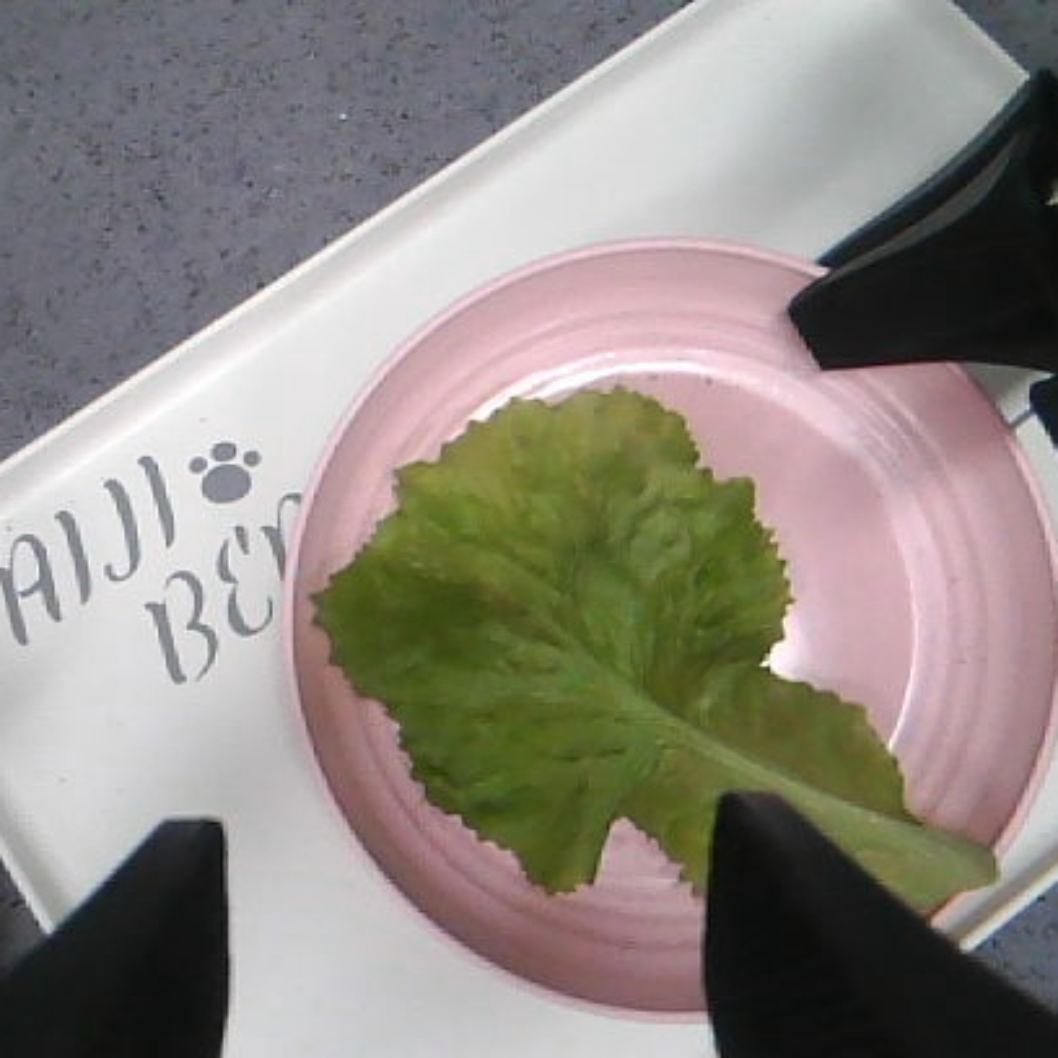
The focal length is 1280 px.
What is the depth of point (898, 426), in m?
0.375
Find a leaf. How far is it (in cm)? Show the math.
Pixel: (569, 597)
Edge pixels: (466, 821), (785, 617)
Apparent size = √((785 − 466)² + (821 − 617)²) = 379 px
Actual size ≈ 10.3 cm
Depth = focal length × actual size / apparent size = 1280 × 10.3 / 379 = 34.8 cm
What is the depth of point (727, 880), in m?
0.111
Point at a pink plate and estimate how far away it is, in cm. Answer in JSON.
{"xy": [901, 506], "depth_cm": 36.9}
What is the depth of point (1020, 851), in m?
0.341
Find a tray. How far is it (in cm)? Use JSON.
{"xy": [79, 615], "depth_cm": 37.8}
